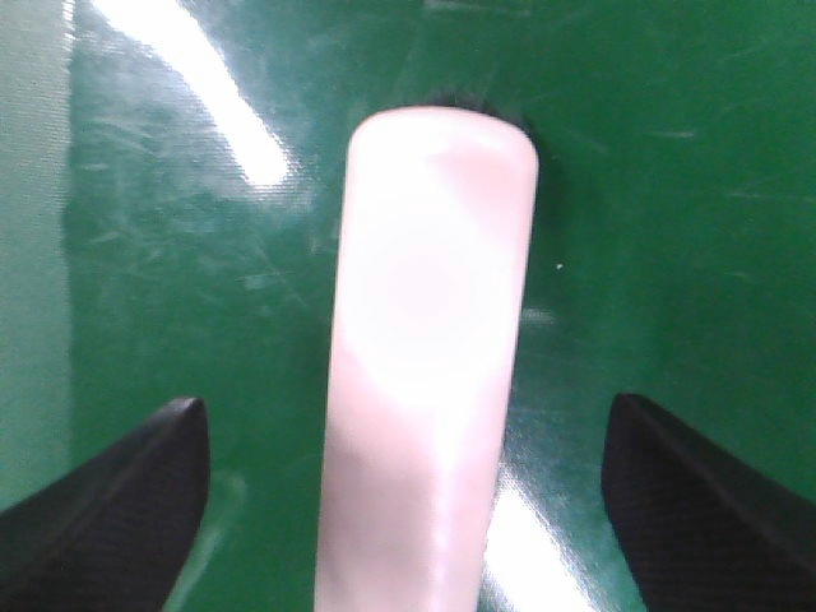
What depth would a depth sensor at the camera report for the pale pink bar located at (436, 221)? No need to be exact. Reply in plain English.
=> The pale pink bar located at (436, 221) sits about 5 inches away.
